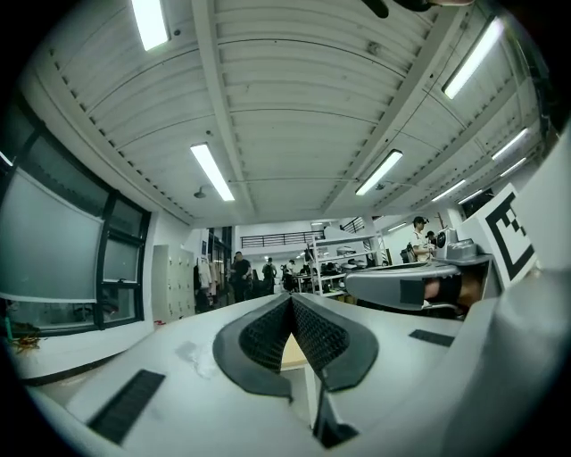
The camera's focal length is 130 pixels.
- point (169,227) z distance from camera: 239 cm
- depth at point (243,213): 344 cm
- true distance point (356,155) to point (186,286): 396 cm
